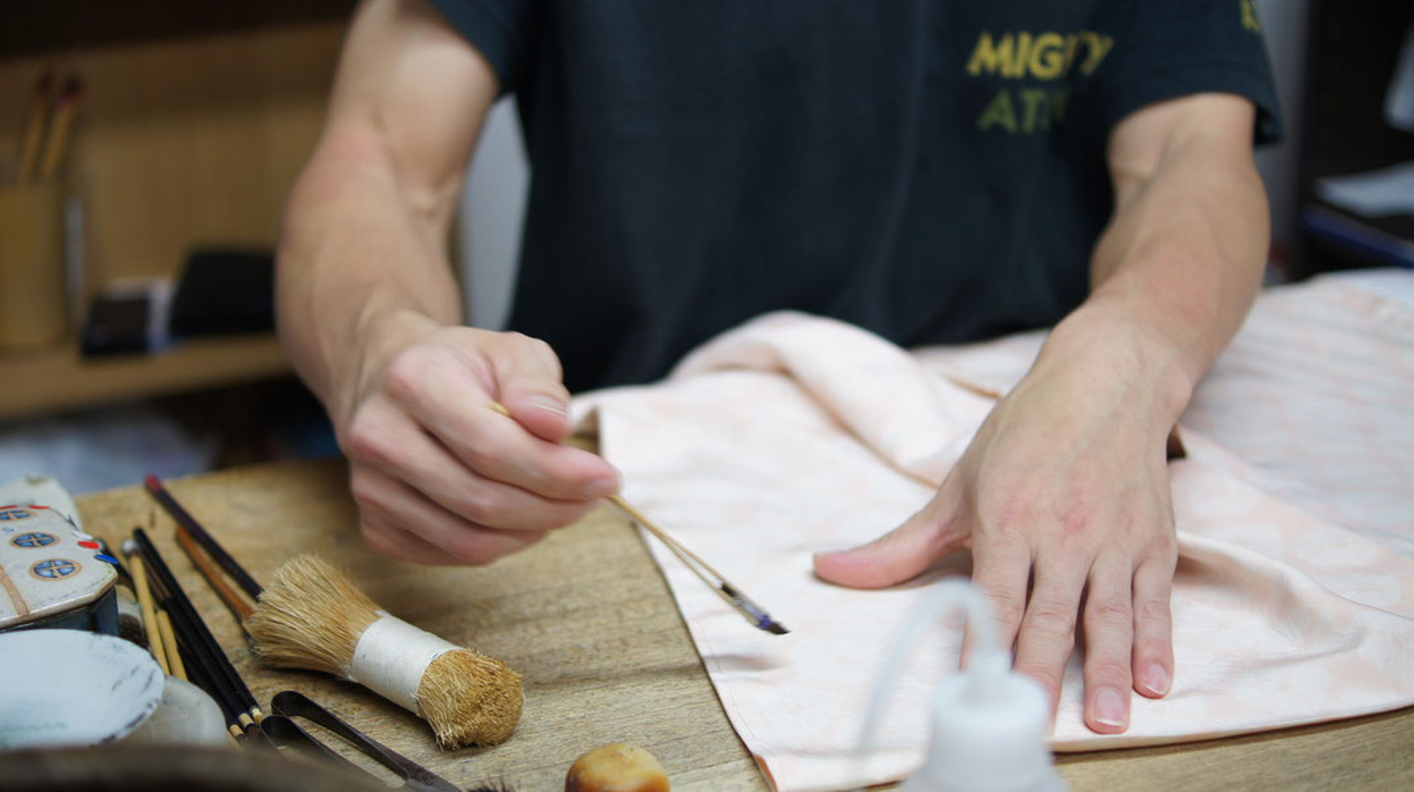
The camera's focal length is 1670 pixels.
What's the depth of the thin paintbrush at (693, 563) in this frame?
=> about 0.668 m
